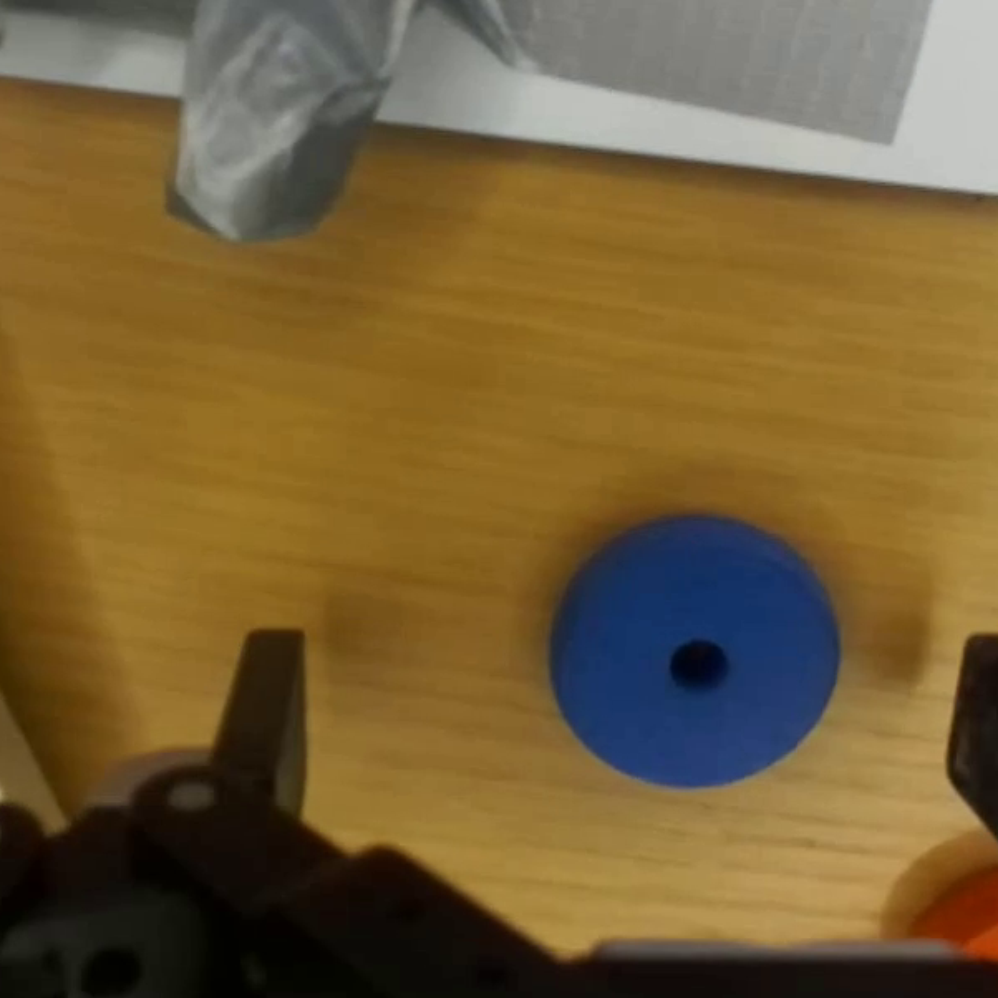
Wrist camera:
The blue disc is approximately 3.7 cm in width.
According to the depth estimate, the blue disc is 15.8 cm from the camera.
